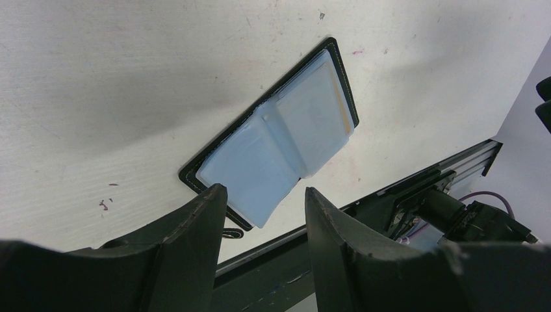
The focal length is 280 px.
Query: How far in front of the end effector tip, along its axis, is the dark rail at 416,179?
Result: about 7.8 inches
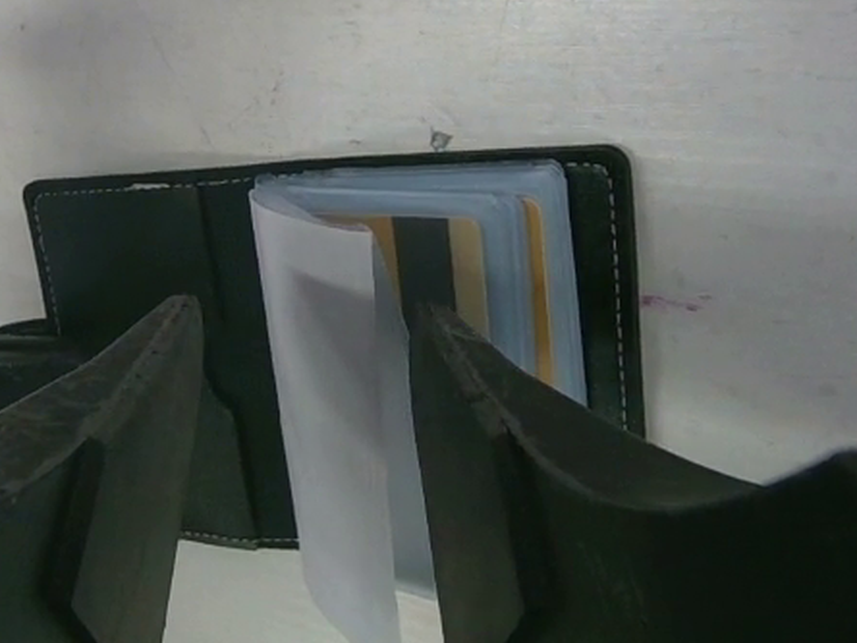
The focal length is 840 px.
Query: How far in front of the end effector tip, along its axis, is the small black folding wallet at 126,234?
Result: about 2.1 inches
